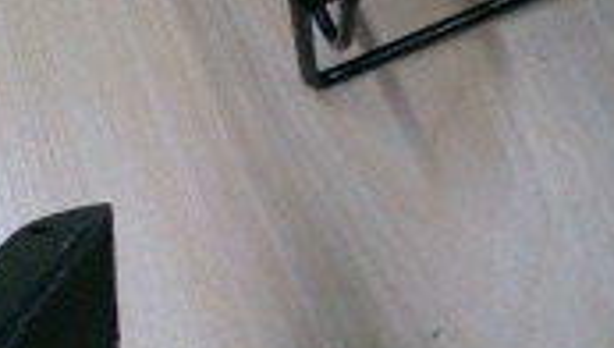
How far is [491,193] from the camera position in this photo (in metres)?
0.173

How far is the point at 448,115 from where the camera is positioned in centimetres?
18.2

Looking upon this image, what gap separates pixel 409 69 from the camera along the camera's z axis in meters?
0.187

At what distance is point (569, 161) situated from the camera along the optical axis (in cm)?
17.5

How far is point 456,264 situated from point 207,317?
55 mm

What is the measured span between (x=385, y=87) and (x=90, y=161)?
72 millimetres

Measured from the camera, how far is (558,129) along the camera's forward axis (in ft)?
0.585

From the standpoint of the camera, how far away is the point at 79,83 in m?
0.192

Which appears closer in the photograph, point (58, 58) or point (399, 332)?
point (399, 332)

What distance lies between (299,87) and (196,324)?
0.062m

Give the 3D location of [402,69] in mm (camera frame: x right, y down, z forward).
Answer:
(23, -25, 187)

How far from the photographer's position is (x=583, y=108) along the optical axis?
18.0cm

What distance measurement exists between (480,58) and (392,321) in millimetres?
68

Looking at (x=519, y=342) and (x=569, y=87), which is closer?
(x=519, y=342)

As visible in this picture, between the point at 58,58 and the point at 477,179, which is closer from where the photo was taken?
the point at 477,179

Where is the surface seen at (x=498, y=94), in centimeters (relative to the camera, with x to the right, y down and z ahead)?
(4.5, -1.9, 18.3)

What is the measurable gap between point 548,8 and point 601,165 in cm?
4.3

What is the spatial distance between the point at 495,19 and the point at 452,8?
11 millimetres

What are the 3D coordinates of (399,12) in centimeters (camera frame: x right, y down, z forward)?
(2.3, -4.0, 19.3)

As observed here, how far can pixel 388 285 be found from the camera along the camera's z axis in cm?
16.6

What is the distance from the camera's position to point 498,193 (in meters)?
0.173
